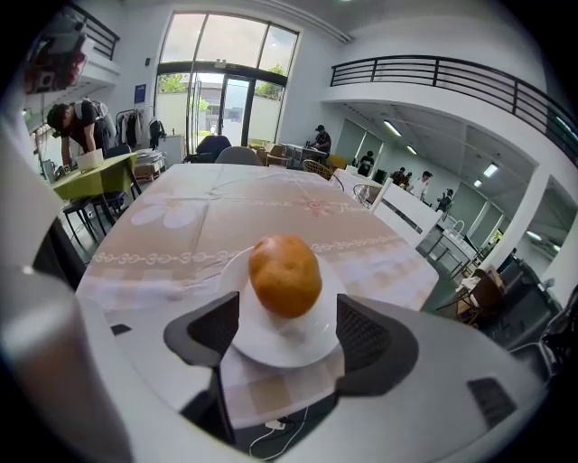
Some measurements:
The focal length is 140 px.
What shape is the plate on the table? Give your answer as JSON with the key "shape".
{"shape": "round"}
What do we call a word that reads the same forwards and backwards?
A word that reads the same in both directions is called a palindrome.
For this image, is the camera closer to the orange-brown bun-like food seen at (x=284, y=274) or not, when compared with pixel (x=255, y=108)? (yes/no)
yes
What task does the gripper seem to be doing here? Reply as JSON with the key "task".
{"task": "picking up or placing a round orange-brown item on a plate"}
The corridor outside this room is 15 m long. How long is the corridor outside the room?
15 m
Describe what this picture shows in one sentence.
A gripper reaches toward a round orange-brown item on a white plate, on a cloth-covered table in a large bright room with several people in the background.
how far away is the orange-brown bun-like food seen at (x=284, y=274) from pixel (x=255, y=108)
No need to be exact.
about 472 cm
